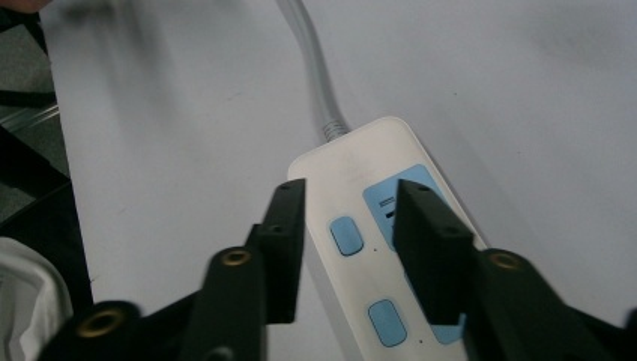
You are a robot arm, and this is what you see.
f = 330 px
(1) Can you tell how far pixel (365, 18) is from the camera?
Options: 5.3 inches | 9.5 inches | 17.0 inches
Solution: 9.5 inches
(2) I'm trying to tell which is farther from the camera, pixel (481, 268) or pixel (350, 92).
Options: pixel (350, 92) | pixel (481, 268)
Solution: pixel (350, 92)
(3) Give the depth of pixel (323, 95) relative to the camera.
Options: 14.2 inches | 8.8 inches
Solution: 8.8 inches
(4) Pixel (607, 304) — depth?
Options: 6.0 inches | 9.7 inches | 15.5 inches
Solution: 6.0 inches
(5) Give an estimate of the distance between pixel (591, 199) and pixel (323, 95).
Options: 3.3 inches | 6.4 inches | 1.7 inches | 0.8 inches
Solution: 6.4 inches
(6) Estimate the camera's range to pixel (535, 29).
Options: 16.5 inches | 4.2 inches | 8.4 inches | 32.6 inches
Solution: 8.4 inches
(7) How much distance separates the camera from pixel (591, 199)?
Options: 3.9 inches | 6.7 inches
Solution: 6.7 inches
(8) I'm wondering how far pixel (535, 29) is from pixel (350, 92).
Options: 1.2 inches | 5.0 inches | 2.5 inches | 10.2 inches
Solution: 5.0 inches
